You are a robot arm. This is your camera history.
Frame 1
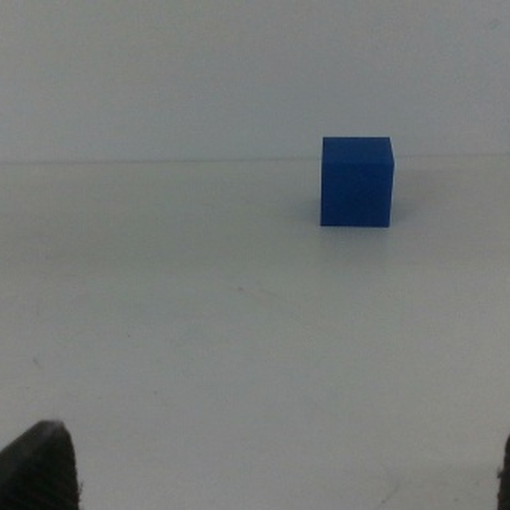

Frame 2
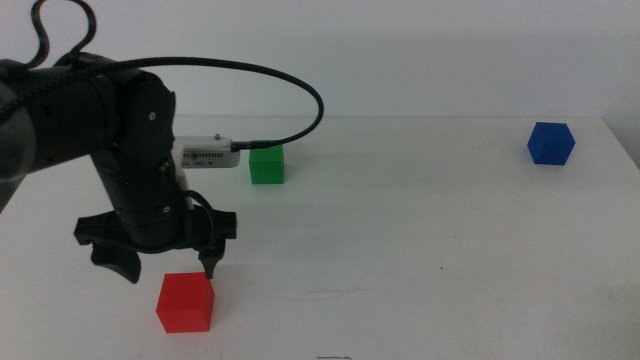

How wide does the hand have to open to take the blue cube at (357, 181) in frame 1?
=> 4.9 centimetres
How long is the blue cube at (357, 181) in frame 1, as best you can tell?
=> 6.8 centimetres
